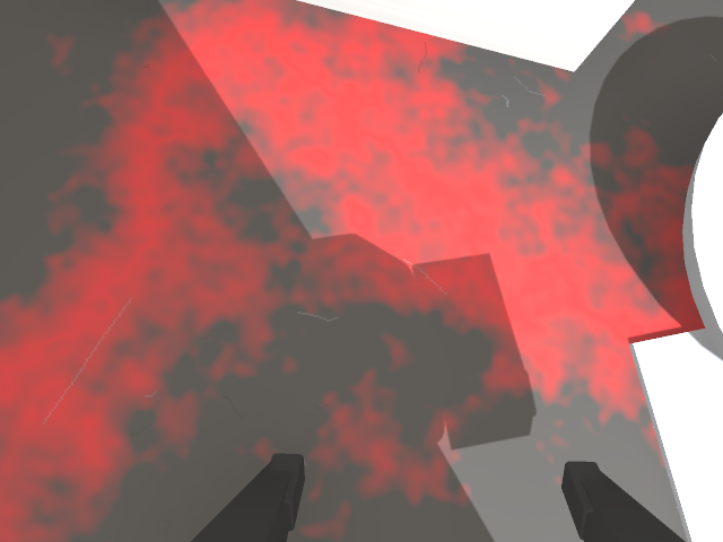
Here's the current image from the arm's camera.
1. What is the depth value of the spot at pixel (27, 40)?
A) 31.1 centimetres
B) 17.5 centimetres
B)
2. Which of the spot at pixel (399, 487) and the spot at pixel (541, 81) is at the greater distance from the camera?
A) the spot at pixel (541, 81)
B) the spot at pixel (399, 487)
A)
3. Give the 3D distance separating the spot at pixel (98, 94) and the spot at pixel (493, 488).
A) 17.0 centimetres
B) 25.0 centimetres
A)
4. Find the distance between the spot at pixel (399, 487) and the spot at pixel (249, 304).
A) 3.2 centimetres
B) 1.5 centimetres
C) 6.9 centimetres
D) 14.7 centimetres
C)
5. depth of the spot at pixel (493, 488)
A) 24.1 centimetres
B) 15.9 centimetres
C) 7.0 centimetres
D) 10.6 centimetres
B)
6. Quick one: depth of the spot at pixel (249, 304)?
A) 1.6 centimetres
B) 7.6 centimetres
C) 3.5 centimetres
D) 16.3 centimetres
D)
